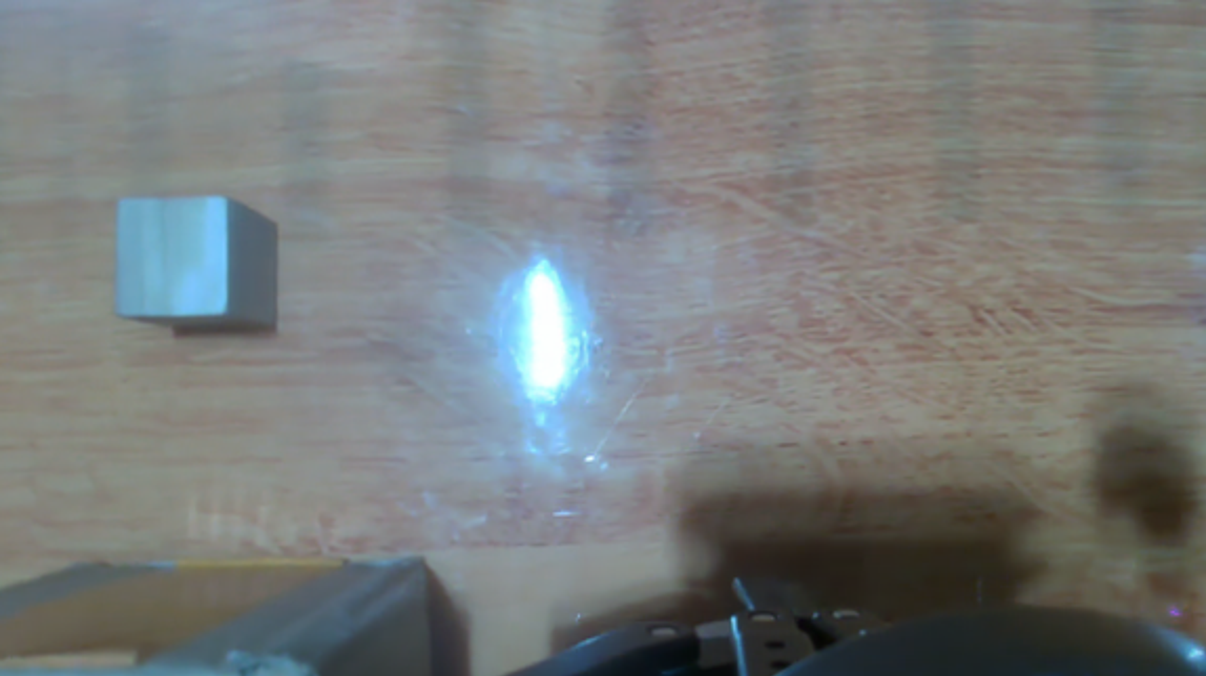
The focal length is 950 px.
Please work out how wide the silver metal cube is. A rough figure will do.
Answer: about 39 mm
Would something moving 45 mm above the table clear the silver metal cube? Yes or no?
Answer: yes
